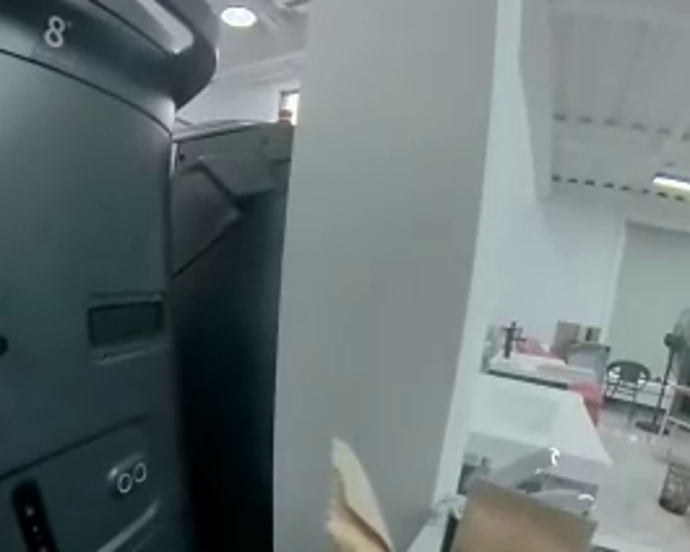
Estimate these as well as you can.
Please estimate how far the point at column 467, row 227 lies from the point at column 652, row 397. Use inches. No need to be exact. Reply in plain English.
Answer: Straight-line distance, the point at column 467, row 227 to the point at column 652, row 397: 238 in.
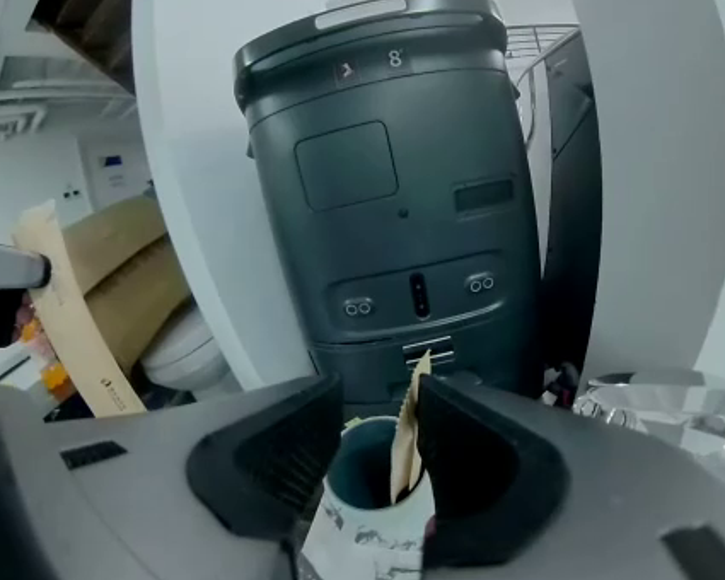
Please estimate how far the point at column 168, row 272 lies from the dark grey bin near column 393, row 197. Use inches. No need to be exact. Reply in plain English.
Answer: Straight-line distance, the point at column 168, row 272 to the dark grey bin near column 393, row 197: 32 in.
